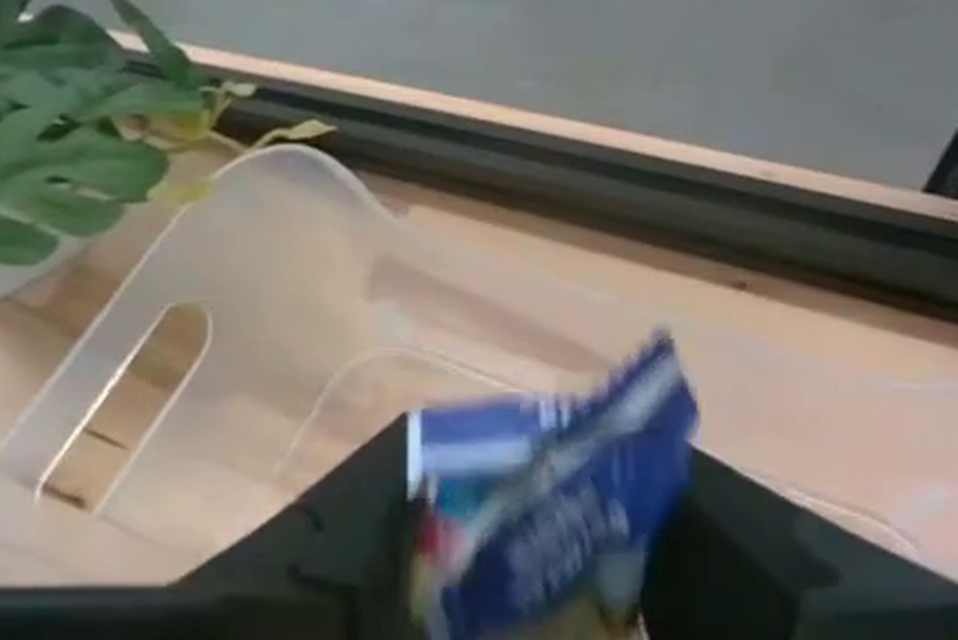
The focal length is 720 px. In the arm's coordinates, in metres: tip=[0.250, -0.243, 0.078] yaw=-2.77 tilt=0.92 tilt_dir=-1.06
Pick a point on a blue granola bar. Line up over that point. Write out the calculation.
Blue granola bar: at (549, 501)
Going straight down, the gripper lands at: (552, 570)
Gap right in the picture ~ 0.005 m
Gap up in the picture ~ -0.018 m (measured parallel to the ground, though from here the point appears above the landing spot)
Picture right, in the arm's axes = (cos(yaw), sin(yaw)) = (cos(-2.77), sin(-2.77)) = (-0.932, -0.363)
Picture up, in the arm's axes = (-sin(yaw), cos(yaw)) = (0.363, -0.932)
Move = gap right * picture right + gap up * picture up = 0.005 * (-0.932, -0.363) + (-0.018) * (0.363, -0.932) = (-0.011, 0.015) m
New position = tip + move = (0.250, -0.243) + (-0.011, 0.015) = (0.239, -0.228) m
Distance to move = sqrt((-0.011)**2 + 0.015**2) = 0.019 m
Lined up to begin with (within 0.02 m)? 0.019 < 0.02, so yes
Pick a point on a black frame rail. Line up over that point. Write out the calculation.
Black frame rail: at (671, 178)
Going straight down, the gripper lands at: (552, 570)
Gap right in the picture ~ 0.046 m
Gap up in the picture ~ 0.119 m
Picture right, in the arm's axes = (cos(yaw), sin(yaw)) = (cos(-2.77), sin(-2.77)) = (-0.932, -0.363)
Picture up, in the arm's axes = (-sin(yaw), cos(yaw)) = (0.363, -0.932)
Move = gap right * picture right + gap up * picture up = 0.046 * (-0.932, -0.363) + 0.119 * (0.363, -0.932) = (0.000, -0.128) m
New position = tip + move = (0.250, -0.243) + (0.000, -0.128) = (0.250, -0.371) m
Distance to move = sqrt(0.000**2 + (-0.128)**2) = 0.128 m
Lined up to begin with (within 0.02 m)? 0.128 >= 0.02, so no
